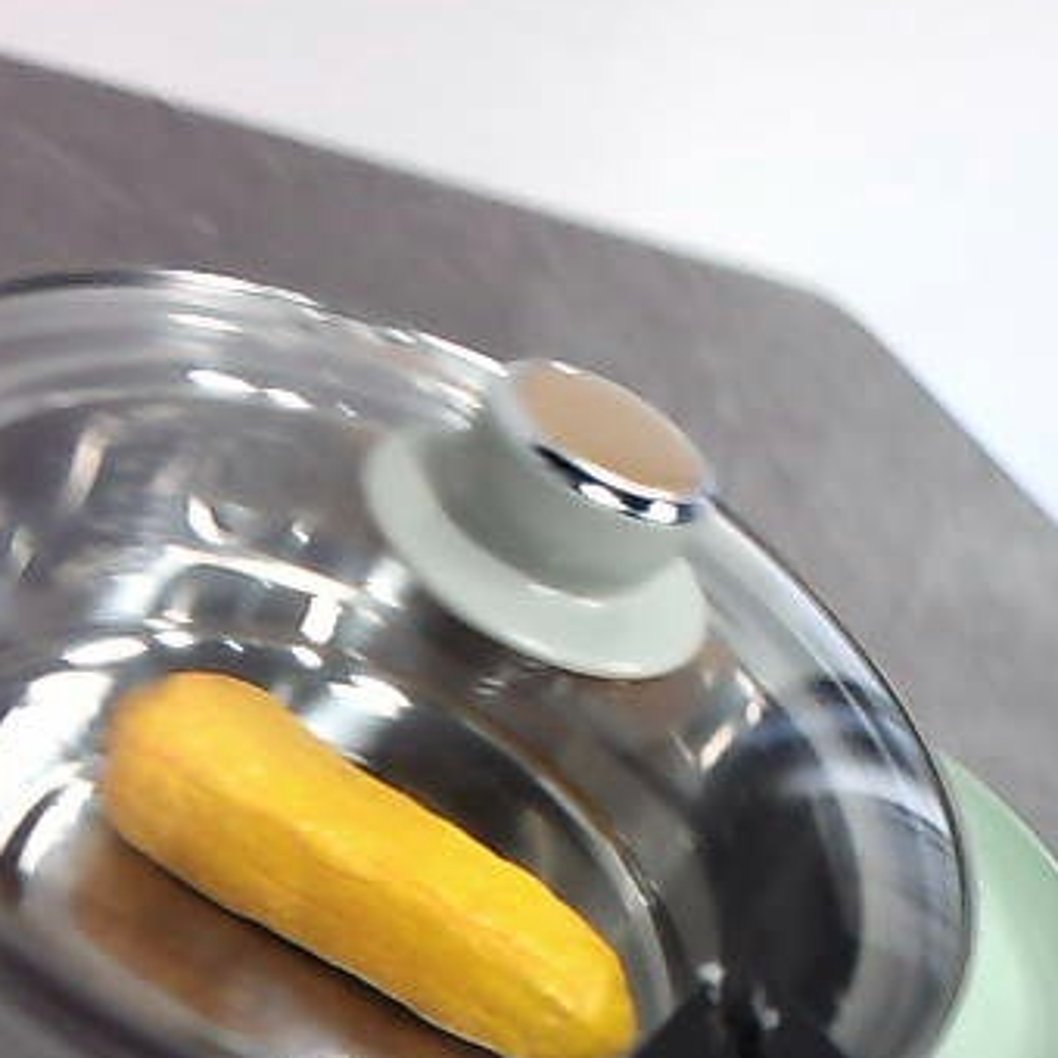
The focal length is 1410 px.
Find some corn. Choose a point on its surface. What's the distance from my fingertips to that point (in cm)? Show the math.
Where the fingertips would meet: pixel (738, 1018), depth ~ 13.3 cm
Corn: pixel (356, 863), depth ~ 30.9 cm
Forward = object depth - fingertip depth = 30.9 - 13.3 = 17.6 cm
Right of the fingertips ~ -8.4 cm
Down from the fingertips ~ 0.2 cm
Straight-line distance = sqrt(forward**2 + right**2 + down**2) = sqrt(17.6**2 + (-8.4)**2 + 0.2**2) = 19.5 cm
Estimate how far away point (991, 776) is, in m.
0.691
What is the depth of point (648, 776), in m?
0.401
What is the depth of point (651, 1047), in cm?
11.2
